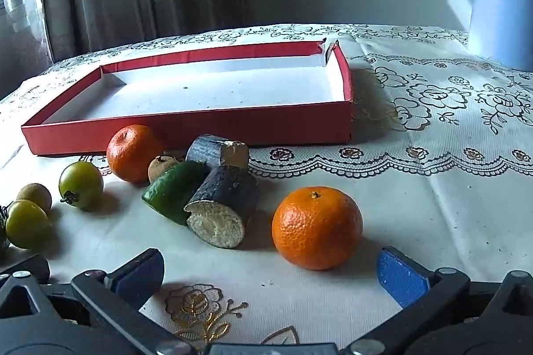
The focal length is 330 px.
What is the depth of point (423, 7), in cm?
92.3
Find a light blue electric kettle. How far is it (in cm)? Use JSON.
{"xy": [511, 30], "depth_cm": 38.4}
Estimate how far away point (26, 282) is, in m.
0.071
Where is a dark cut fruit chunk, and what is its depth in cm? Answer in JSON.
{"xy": [224, 204], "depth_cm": 16.2}
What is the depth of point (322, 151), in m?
0.248
